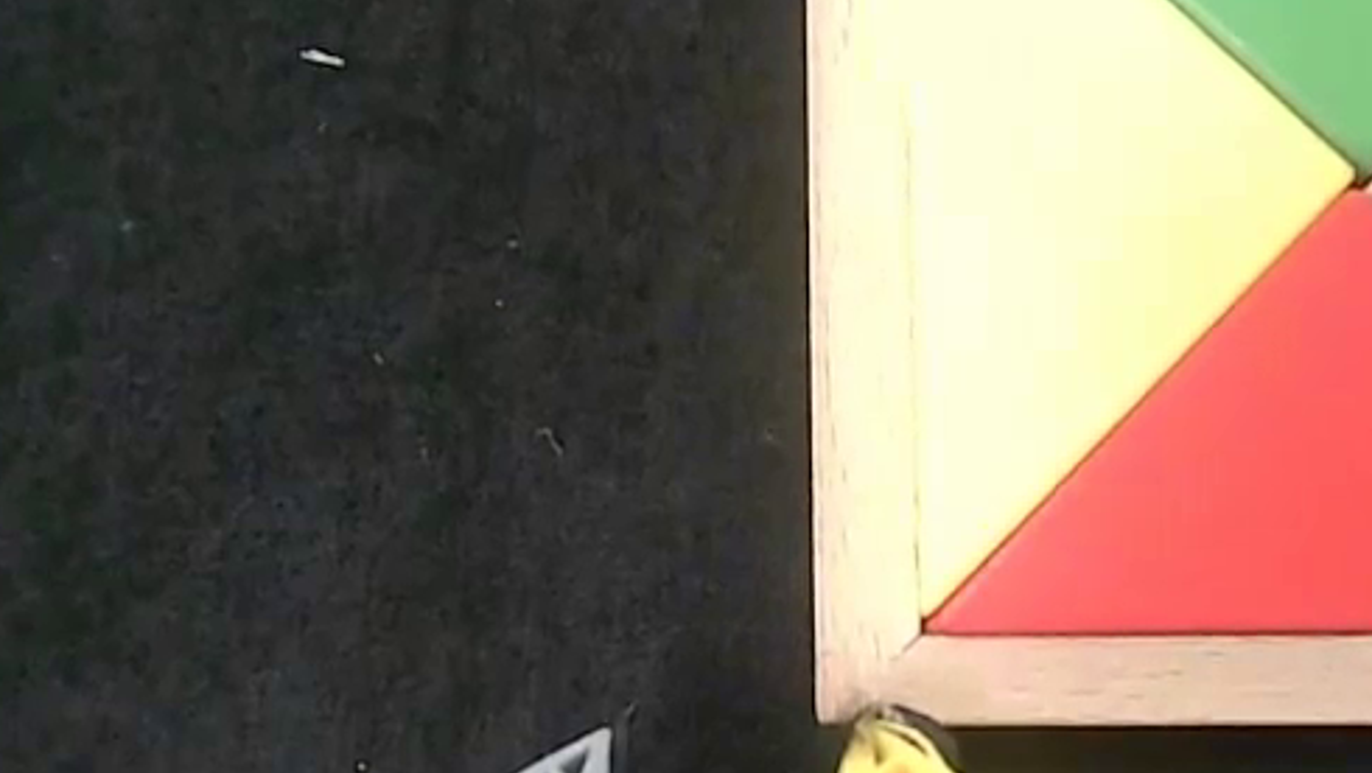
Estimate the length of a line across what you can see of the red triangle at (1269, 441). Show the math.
Real span ≈ 3.9 cm
Endpoints: (1269, 273), (1271, 631)
Span in the image = √((1271 - 1269)² + (631 - 273)²) = 358 px
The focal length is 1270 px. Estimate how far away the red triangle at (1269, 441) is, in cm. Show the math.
Depth = focal length · real span / span in the image = 1270 · 3.9 / 358 = 13.8 cm
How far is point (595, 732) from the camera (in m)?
0.137
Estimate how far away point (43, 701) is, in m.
0.138
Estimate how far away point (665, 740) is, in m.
0.137
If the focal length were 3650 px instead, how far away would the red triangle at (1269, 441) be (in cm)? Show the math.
Depth = focal length · real span / span in the image = 3650 · 3.9 / 358 = 39.8 cm
